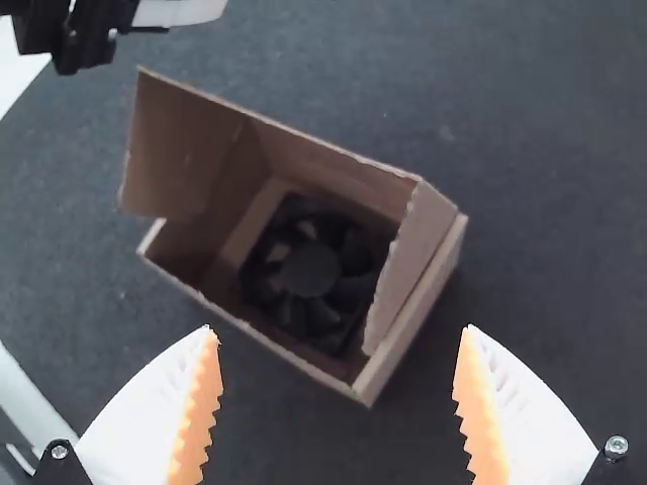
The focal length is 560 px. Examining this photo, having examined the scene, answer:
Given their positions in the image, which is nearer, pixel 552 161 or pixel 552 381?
pixel 552 381

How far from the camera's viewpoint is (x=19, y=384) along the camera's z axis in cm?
42.5

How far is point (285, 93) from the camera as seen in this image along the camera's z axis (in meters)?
0.49

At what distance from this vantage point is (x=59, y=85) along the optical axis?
0.55 meters

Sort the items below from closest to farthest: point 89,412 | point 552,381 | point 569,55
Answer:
1. point 552,381
2. point 89,412
3. point 569,55

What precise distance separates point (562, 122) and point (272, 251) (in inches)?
10.96

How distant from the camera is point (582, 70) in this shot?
46.6cm

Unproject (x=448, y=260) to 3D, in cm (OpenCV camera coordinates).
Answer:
(7.3, 0.3, 34.2)

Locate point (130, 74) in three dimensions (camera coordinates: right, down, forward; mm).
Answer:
(-215, -194, 536)

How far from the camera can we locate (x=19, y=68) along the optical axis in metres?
0.58

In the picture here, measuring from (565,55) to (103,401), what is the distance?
0.53 meters

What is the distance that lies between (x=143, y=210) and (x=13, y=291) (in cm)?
24.6

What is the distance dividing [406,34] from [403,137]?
12.6 centimetres

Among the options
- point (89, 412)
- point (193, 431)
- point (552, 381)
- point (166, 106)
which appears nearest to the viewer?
point (193, 431)

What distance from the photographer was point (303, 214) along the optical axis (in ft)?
1.34

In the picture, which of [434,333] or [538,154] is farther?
[538,154]

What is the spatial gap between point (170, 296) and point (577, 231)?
0.33 metres

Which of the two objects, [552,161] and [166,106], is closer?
[166,106]

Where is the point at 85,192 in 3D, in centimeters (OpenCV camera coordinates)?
(-23.6, -6.0, 48.6)

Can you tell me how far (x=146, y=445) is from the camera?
0.10m

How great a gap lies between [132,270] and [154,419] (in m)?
0.37

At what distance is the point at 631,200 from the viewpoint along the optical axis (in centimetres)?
41.2

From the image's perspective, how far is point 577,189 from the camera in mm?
422
